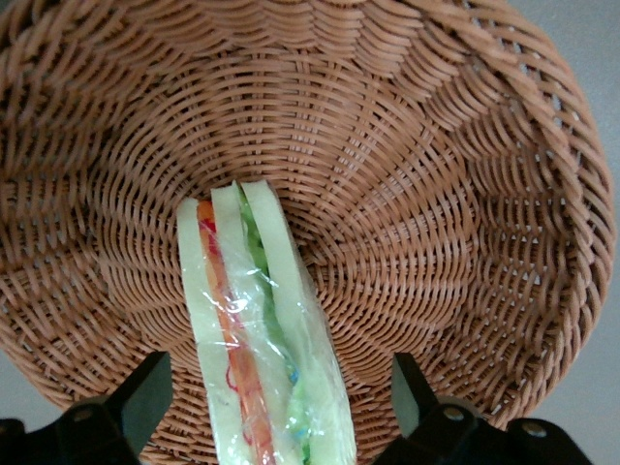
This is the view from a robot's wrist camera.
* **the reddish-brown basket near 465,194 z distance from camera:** 19 centimeters
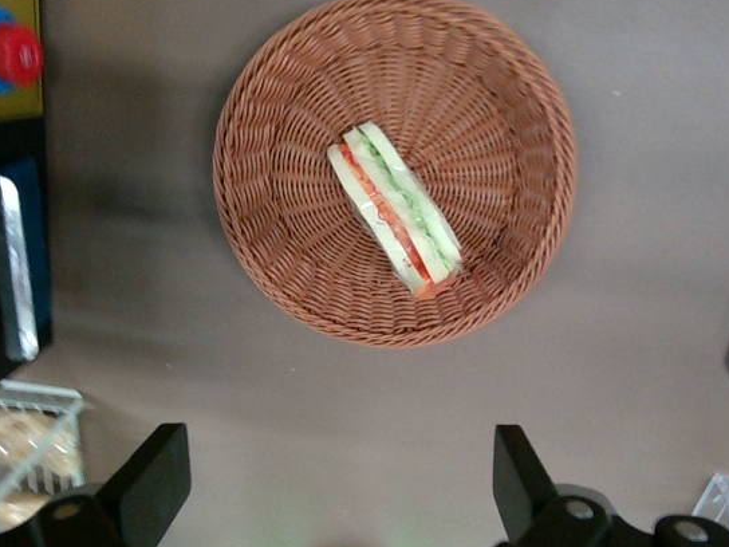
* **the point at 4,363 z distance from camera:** 46 centimeters
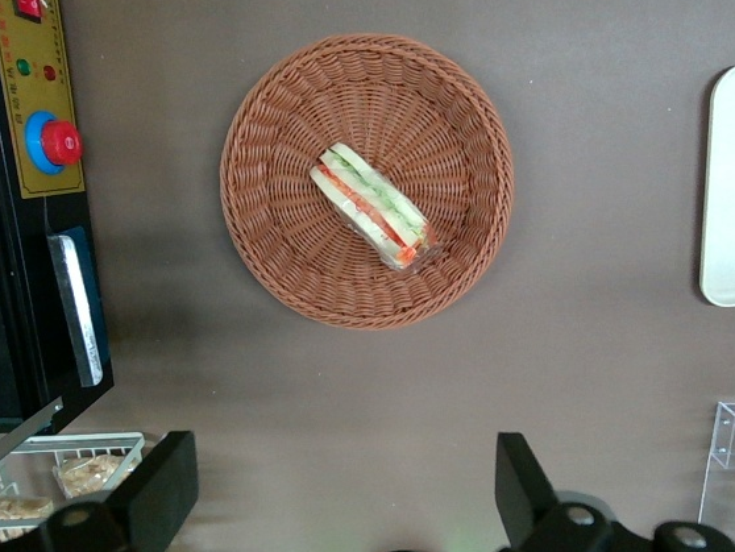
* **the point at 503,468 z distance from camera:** 13 centimeters
